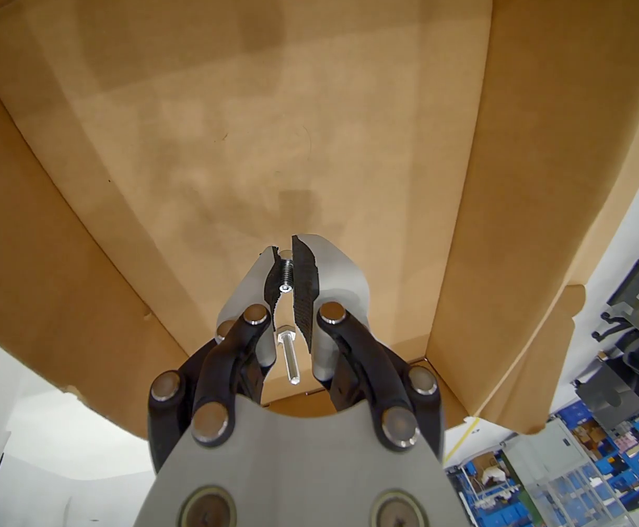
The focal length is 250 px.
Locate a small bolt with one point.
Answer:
(285, 279)

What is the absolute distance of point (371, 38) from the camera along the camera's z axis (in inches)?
3.70

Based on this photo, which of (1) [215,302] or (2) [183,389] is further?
(1) [215,302]

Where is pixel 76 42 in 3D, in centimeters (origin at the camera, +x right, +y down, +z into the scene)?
(-8.6, -7.8, 7.3)

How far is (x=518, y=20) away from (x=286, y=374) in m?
0.267

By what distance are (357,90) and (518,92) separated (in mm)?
69

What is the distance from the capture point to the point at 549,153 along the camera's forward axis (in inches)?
3.93

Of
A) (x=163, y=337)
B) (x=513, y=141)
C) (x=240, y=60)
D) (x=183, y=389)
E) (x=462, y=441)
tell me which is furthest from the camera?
(x=462, y=441)

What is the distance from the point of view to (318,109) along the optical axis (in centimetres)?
10.6

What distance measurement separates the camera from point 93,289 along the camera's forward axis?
11.1 centimetres

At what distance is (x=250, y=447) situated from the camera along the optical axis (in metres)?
0.055

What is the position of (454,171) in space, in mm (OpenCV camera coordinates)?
(76, -52, 141)

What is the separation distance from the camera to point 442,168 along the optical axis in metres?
0.138

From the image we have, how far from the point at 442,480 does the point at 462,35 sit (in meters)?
0.155

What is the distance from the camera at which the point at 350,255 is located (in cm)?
16.2

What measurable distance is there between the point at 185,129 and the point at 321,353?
0.343 ft

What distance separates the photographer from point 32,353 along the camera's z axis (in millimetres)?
77

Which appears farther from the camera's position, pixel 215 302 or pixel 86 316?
pixel 215 302
